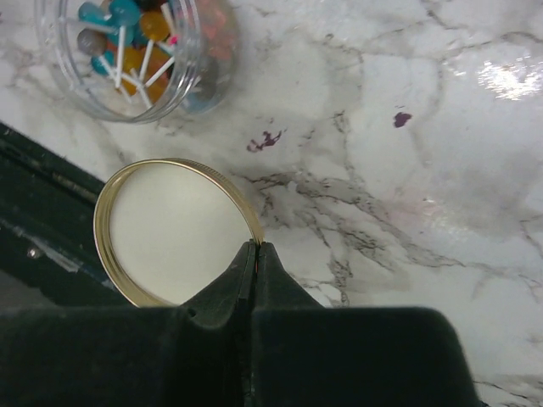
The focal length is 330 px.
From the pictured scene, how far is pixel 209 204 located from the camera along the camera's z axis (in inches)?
5.73

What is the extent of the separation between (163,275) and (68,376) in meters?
0.14

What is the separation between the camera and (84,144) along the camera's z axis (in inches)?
9.97

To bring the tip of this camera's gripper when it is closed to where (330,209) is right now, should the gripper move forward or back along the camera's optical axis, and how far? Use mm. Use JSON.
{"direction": "forward", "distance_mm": 65}

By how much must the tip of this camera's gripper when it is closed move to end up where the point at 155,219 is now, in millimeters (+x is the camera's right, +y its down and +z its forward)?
(-49, -13, 5)

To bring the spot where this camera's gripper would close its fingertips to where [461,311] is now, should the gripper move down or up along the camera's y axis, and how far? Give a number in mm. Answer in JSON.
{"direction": "down", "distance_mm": 49}

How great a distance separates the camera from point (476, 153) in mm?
180

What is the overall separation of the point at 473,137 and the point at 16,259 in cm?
39.5

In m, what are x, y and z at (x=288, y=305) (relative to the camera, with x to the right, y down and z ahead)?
(0.004, 0.024, 0.079)

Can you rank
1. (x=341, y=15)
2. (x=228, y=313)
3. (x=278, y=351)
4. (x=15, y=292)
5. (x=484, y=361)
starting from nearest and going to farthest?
1. (x=278, y=351)
2. (x=228, y=313)
3. (x=341, y=15)
4. (x=484, y=361)
5. (x=15, y=292)

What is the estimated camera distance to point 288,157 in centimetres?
21.0

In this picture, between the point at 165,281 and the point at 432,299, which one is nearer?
the point at 165,281

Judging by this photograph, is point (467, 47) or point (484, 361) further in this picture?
point (484, 361)

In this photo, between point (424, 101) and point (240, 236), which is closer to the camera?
point (240, 236)

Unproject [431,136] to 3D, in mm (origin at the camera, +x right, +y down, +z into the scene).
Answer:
(87, -38, 183)

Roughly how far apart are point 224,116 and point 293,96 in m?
0.05

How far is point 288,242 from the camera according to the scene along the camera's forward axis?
0.758 feet

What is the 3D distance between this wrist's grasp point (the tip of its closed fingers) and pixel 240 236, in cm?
1.1

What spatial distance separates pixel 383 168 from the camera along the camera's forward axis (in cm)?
19.6

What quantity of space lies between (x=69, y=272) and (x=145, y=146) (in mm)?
156

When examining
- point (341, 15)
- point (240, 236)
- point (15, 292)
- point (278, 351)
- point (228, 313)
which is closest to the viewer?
point (278, 351)

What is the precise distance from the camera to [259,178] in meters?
0.22

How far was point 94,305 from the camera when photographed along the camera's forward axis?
0.31 m

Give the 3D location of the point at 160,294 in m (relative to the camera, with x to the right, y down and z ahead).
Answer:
(-0.057, 0.045, 0.168)

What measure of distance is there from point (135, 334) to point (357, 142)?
0.18 m

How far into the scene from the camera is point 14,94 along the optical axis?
0.840 feet

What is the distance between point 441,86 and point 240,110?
115 millimetres
